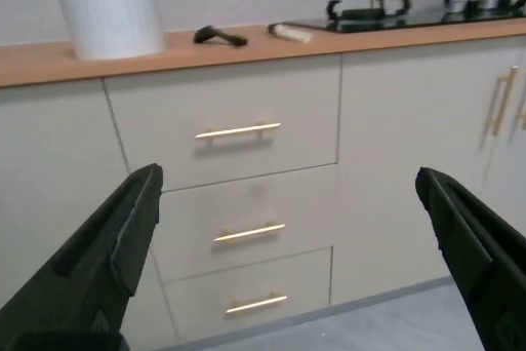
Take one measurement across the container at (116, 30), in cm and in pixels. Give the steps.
True size ≈ 15.0 cm
Opposite edges: (68, 30), (163, 30)
Apparent size = 163 − 68 = 95 px
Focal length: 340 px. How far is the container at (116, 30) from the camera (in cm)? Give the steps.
Depth = focal length × true size ÷ apparent size = 340 × 15.0 ÷ 95 = 53.7 cm
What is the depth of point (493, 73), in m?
0.712
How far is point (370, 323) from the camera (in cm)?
93.5
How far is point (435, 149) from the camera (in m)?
0.775
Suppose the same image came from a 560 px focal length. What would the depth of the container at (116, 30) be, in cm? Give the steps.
Depth = focal length × true size ÷ apparent size = 560 × 15.0 ÷ 95 = 88.4 cm
